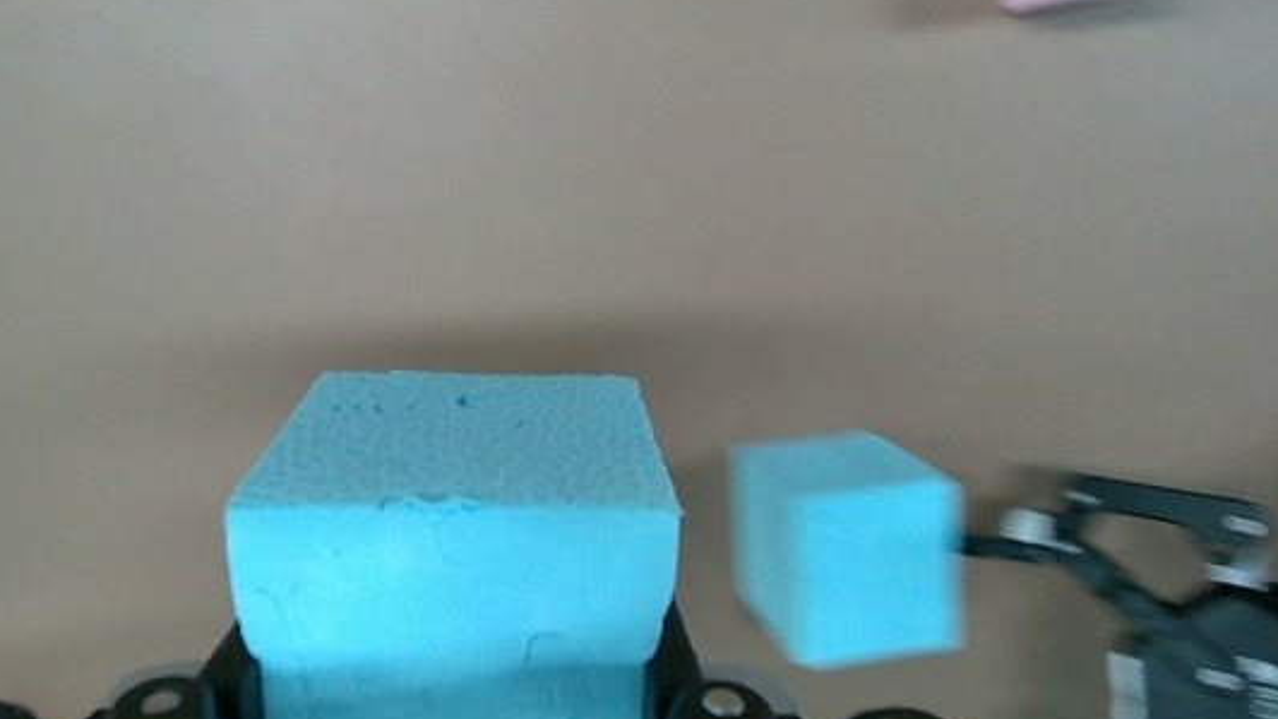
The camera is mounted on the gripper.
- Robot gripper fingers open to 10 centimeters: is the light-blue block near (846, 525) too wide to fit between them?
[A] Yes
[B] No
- B
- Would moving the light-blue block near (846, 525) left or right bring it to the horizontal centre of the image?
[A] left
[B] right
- A
